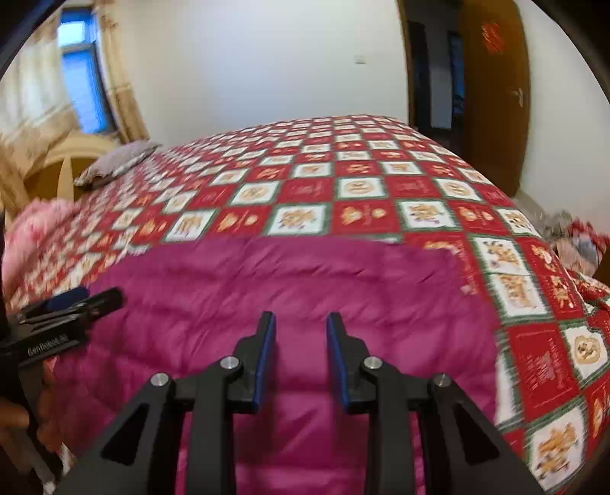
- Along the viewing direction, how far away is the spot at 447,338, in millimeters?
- About 141 millimeters from the camera.
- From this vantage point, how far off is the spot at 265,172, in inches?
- Around 19.3 inches.
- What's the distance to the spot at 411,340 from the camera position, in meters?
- Close to 0.144 meters.
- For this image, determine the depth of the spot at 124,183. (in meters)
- Its depth is about 0.814 meters.
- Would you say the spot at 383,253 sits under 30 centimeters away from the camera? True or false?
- True
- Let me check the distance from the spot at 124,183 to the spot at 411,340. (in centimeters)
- 117.7 centimeters
